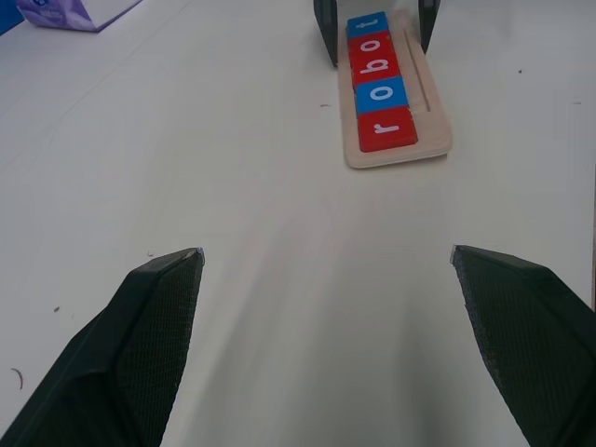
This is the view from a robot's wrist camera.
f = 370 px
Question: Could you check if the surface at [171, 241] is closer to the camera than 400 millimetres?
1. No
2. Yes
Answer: 2.

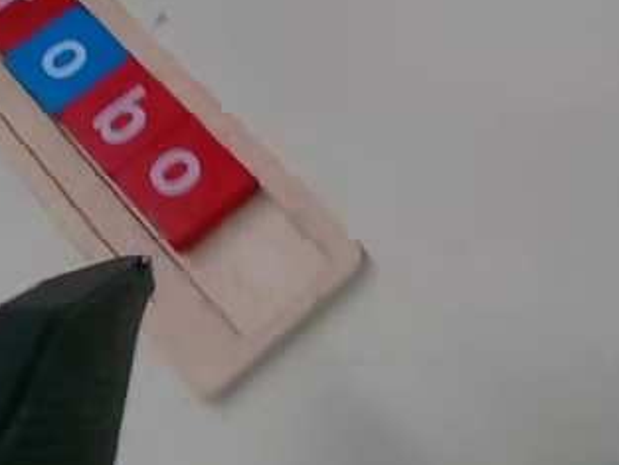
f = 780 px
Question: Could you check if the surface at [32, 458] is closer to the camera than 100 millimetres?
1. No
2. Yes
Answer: 2.

